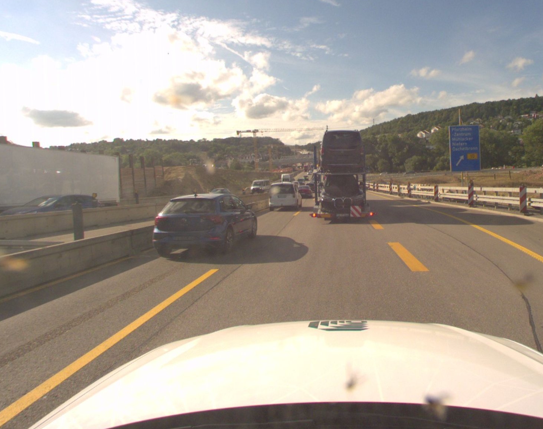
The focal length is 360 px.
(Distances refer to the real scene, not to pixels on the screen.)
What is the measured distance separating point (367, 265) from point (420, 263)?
102 centimetres

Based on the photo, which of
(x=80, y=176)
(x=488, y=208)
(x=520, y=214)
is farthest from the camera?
(x=80, y=176)

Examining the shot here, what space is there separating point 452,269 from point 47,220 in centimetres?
1529

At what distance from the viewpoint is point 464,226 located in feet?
37.2

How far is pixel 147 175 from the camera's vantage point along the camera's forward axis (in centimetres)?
5386

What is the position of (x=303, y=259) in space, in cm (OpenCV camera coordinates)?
(74, 93, 765)

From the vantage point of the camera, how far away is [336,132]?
1428 cm

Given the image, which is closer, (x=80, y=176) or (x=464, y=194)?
(x=464, y=194)

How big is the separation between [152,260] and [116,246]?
1.02m

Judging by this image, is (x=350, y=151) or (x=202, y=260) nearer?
(x=202, y=260)

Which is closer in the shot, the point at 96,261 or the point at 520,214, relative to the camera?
the point at 96,261

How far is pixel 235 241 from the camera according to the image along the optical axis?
10.1 meters

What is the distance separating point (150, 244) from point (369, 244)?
16.7ft

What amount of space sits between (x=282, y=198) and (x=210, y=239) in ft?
47.5

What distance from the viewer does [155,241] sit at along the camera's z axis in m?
8.54

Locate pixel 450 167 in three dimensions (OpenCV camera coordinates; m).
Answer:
(11.68, -2.96, 21.66)

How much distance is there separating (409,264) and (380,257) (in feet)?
2.71

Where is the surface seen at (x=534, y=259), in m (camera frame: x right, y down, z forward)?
(5.06, 0.89, 6.26)

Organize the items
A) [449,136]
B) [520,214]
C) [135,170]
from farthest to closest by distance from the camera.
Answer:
[135,170]
[449,136]
[520,214]

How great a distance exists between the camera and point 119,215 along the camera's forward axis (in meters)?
19.5

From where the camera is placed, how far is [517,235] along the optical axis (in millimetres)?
8882

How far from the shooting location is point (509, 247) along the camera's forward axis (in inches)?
292

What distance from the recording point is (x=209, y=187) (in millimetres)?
60057
